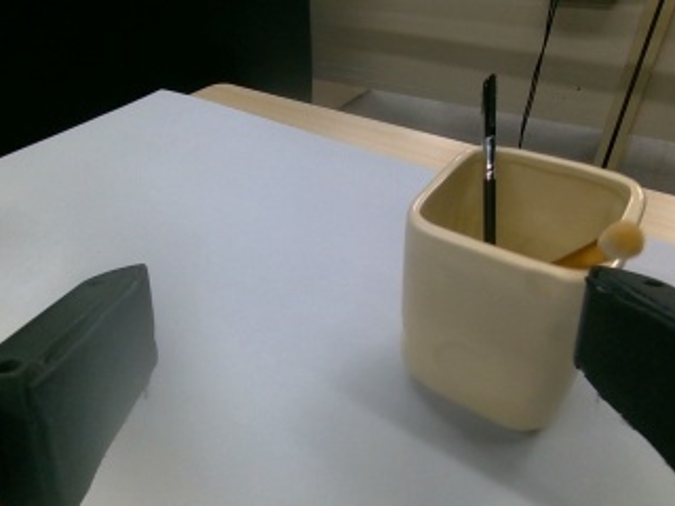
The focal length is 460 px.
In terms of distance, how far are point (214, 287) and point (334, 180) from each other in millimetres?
163

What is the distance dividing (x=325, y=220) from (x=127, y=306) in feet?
1.003

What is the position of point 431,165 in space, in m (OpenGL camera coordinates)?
(0.097, 0.090, -0.476)

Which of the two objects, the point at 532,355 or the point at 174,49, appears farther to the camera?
the point at 174,49

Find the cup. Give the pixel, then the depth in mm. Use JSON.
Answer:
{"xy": [498, 317], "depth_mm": 185}

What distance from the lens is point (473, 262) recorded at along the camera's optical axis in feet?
0.582

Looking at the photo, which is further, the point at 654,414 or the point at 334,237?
the point at 334,237

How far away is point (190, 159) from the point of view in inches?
18.99

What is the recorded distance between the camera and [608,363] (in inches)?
3.32

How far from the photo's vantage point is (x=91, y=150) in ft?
1.701

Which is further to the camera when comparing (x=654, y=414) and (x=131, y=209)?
(x=131, y=209)

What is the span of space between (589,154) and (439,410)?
152.7cm

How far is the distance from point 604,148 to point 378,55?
2.633 ft

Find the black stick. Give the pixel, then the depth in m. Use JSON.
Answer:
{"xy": [488, 148], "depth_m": 0.226}

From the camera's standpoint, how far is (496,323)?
0.616 feet

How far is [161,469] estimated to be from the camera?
0.229 metres

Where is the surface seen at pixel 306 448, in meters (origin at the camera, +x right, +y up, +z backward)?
(-0.016, -0.100, -0.234)

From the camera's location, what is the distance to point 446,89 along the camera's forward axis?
155.9cm

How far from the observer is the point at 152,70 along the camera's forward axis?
39.92 inches
